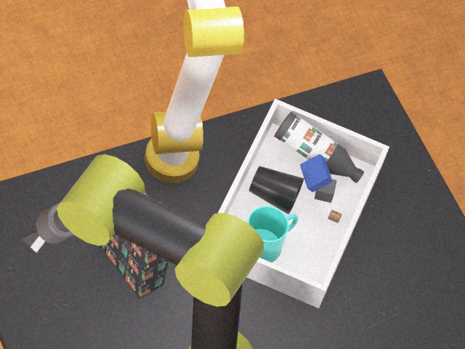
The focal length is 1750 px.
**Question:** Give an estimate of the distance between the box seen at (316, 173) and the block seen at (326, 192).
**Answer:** About 5 centimeters apart.

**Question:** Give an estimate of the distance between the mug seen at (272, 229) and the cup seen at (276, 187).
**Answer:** About 9 centimeters apart.

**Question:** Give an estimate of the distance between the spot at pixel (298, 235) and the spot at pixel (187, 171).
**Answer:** About 26 centimeters apart.

